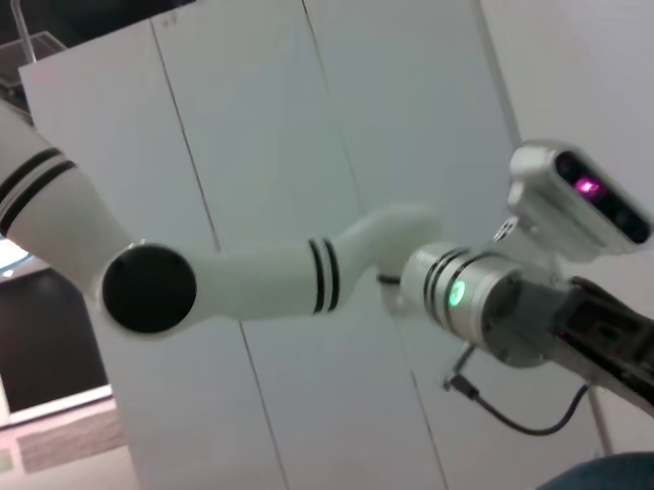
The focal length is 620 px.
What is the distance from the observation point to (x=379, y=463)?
5.055 ft

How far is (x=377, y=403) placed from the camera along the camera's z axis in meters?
1.542

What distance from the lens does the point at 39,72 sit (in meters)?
1.653

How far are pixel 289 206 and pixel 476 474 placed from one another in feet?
2.629

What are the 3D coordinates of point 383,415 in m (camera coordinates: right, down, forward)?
(0.123, 0.421, 1.540)

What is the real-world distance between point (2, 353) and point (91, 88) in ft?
11.396

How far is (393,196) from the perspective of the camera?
5.032 ft

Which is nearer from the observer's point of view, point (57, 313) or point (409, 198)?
point (409, 198)

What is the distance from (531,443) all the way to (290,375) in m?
0.606

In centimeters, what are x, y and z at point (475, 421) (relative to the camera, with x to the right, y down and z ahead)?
(34.4, 42.4, 151.2)

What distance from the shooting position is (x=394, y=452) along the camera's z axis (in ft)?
5.041

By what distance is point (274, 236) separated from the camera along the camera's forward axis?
62.01 inches

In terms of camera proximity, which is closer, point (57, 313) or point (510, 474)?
point (510, 474)

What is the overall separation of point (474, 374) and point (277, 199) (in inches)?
25.71

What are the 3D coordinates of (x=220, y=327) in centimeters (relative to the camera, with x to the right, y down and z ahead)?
(-29.2, 20.7, 158.6)

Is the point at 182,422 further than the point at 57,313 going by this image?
No

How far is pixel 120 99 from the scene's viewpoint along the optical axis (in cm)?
162.5

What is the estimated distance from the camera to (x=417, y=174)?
1.524 meters

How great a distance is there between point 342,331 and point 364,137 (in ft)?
1.605

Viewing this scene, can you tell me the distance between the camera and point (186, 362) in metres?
1.593

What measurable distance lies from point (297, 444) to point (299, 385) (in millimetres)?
148
